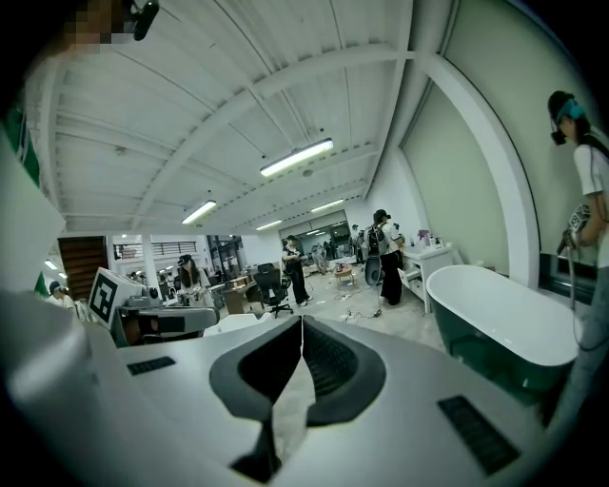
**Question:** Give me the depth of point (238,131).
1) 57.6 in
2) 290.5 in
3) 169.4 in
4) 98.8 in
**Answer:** 1) 57.6 in

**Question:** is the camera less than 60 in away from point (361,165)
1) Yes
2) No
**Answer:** 2) No

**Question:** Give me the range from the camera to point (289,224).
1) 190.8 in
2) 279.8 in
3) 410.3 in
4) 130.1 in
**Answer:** 1) 190.8 in

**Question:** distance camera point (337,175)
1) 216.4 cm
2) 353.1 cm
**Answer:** 2) 353.1 cm

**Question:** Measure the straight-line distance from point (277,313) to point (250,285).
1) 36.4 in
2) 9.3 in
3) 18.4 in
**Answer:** 1) 36.4 in

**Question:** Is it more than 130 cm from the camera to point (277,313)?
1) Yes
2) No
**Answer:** 1) Yes

